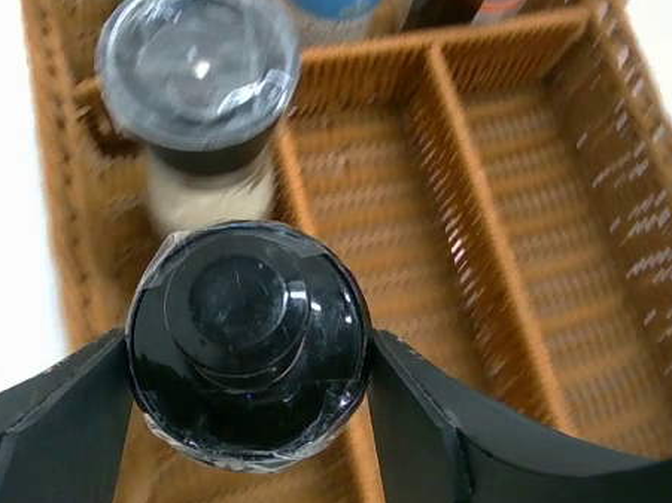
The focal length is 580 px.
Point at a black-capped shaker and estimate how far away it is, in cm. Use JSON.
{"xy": [251, 343], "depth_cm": 12.1}
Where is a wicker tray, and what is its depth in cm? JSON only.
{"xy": [547, 212], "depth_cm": 32.1}
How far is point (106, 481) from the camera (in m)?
0.123
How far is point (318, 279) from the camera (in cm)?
13.1
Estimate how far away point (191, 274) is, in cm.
12.8
